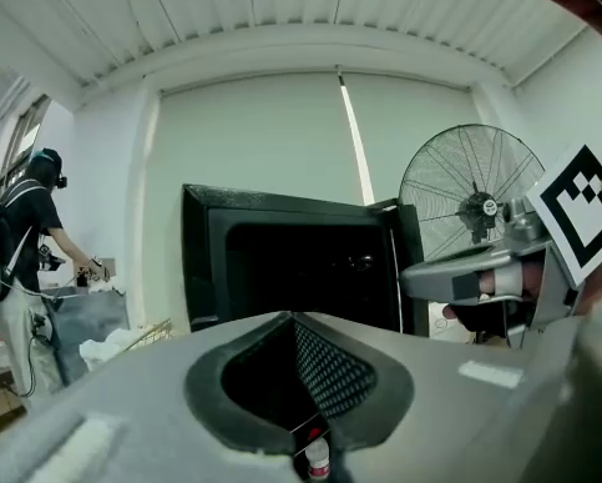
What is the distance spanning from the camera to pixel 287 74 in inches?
51.38

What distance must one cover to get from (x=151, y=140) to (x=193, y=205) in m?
1.780

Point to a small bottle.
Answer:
(315, 463)

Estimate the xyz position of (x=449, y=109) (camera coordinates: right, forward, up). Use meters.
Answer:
(1.592, 1.404, 1.332)

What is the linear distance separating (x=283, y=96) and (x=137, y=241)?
1631mm

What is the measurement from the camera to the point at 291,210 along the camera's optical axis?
0.201 meters

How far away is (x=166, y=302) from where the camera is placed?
1.164m

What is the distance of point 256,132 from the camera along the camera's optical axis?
49.82 inches

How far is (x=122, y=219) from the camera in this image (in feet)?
3.245

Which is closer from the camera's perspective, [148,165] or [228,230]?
[228,230]

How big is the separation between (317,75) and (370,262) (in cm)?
181.0

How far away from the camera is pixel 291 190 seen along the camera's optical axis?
1.274 m

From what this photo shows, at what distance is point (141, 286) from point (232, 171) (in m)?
1.104

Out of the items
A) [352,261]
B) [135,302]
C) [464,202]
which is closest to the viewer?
[352,261]

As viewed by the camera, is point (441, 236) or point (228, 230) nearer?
point (228, 230)

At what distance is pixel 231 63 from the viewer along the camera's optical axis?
44.91 inches

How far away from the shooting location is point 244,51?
1070mm

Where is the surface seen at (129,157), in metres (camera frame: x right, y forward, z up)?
(-1.291, 1.003, 0.600)
